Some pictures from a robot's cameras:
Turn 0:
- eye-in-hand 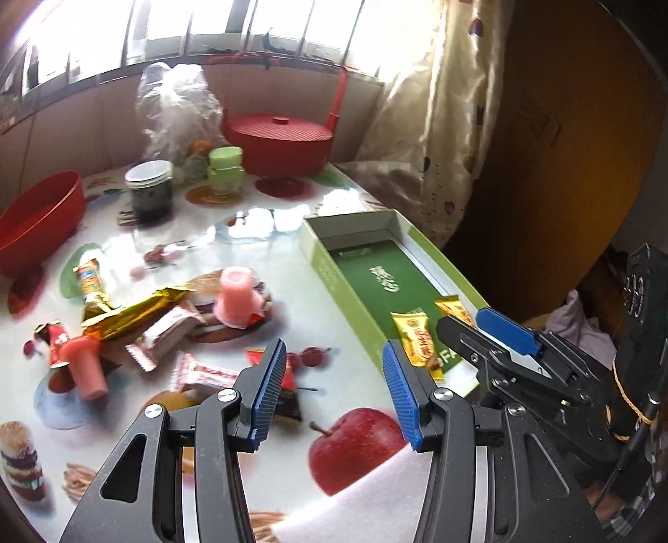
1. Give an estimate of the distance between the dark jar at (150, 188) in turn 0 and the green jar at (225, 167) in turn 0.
4.5in
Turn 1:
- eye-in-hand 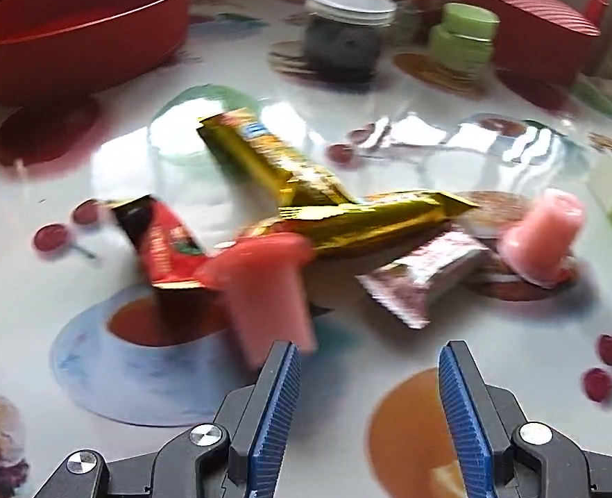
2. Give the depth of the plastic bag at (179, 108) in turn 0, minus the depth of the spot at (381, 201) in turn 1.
3.1in
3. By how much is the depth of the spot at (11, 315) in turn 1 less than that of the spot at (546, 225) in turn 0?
19.4in
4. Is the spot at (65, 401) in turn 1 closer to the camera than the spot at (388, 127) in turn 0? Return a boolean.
true
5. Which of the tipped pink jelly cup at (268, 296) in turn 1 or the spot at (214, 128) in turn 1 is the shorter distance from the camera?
the tipped pink jelly cup at (268, 296) in turn 1
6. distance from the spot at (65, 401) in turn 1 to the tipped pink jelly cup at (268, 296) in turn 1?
3.8in
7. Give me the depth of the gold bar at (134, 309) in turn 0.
6.8in
